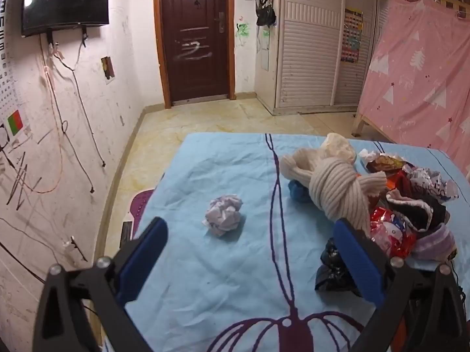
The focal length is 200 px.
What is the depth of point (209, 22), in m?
1.84
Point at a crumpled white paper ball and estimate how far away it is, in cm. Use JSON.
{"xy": [224, 215], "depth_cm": 17.9}
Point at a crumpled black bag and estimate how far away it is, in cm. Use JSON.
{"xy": [332, 270], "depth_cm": 12.9}
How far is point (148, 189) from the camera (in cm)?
125.1
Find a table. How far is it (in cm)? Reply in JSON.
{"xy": [234, 280], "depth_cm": 14.7}
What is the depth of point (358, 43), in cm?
181.4
